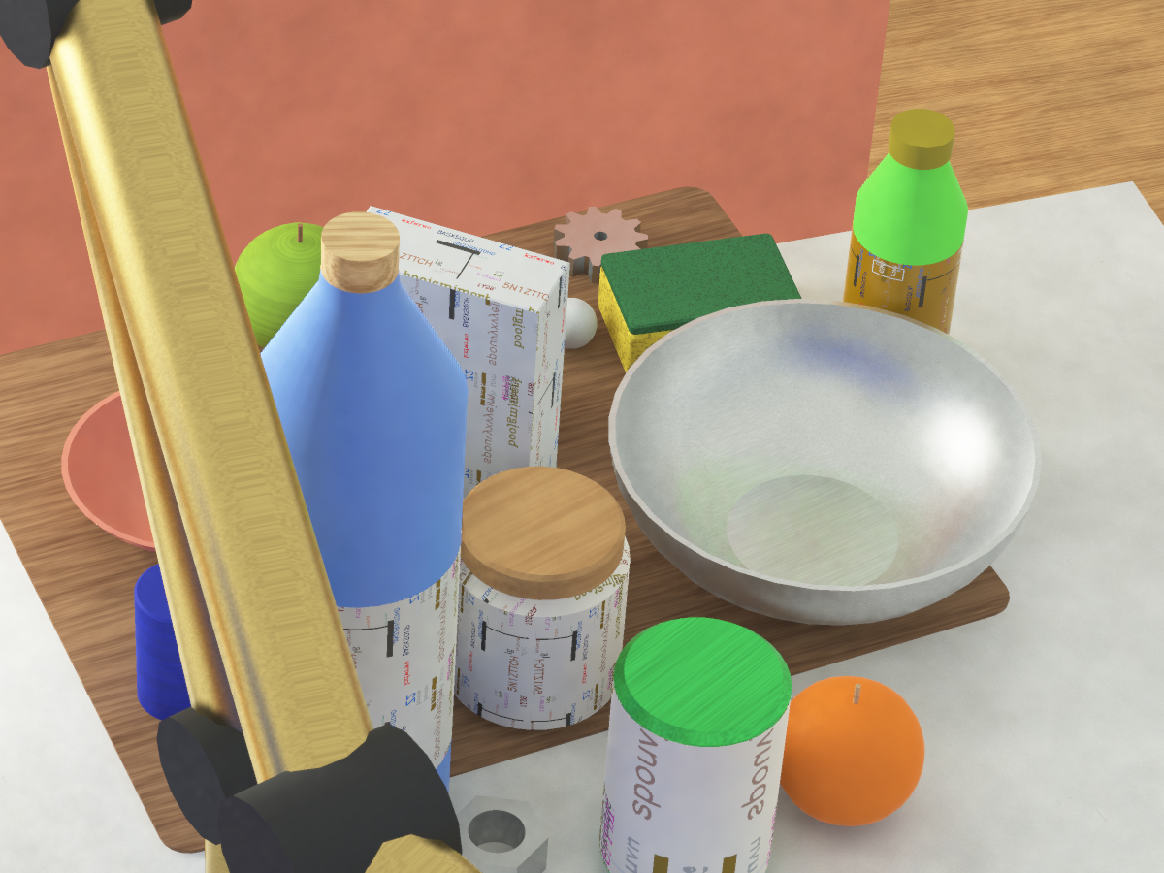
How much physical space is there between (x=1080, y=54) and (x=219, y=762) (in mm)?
1869

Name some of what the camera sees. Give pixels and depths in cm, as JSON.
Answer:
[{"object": "bowl", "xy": [823, 459], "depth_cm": 187.5}, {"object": "gear", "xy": [595, 240], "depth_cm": 198.0}]

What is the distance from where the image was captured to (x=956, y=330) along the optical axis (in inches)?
77.33

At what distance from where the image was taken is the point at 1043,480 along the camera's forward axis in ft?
6.183

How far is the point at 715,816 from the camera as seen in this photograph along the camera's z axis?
162.6cm

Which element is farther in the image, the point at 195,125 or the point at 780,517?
the point at 195,125

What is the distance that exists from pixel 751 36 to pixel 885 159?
0.521 metres

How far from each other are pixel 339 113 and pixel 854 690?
0.722 meters

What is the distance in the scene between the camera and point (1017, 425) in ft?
5.994

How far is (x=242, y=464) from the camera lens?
4.241 feet

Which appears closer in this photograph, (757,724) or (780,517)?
(757,724)

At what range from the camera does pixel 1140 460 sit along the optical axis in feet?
6.231

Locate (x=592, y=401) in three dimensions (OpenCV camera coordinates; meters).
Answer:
(0.005, -0.017, 1.906)

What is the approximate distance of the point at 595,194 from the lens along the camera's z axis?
94.50 inches

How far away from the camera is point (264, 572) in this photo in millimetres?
1275

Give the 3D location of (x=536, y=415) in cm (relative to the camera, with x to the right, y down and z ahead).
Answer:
(-2.0, -0.9, 172.2)

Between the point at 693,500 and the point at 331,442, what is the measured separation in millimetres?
361

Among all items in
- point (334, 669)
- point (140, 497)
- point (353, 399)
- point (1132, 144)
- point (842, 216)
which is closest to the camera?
point (334, 669)
